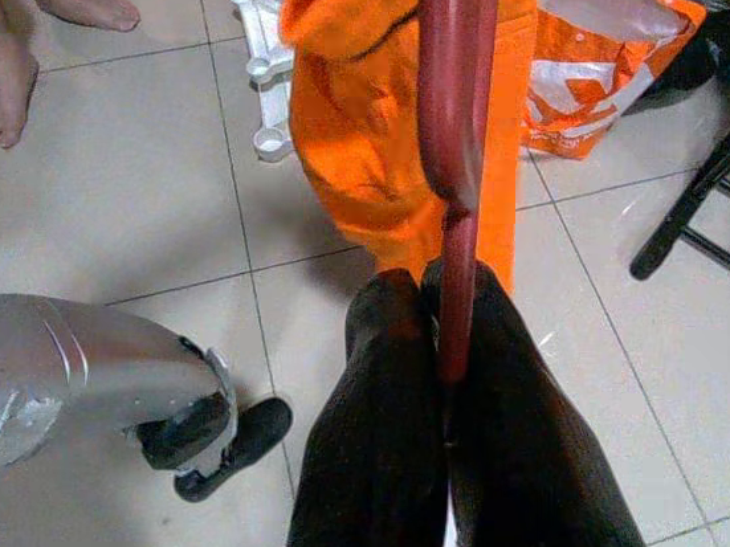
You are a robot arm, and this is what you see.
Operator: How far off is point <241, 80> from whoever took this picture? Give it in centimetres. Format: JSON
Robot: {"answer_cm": 107}
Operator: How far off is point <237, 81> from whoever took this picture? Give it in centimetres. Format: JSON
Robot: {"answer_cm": 107}
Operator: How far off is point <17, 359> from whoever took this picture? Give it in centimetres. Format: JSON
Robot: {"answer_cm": 29}
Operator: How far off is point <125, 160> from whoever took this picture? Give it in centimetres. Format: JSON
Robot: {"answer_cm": 100}
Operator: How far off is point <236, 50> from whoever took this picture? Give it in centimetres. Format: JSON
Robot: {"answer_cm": 110}
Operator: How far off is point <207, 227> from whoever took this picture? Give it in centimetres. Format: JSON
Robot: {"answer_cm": 94}
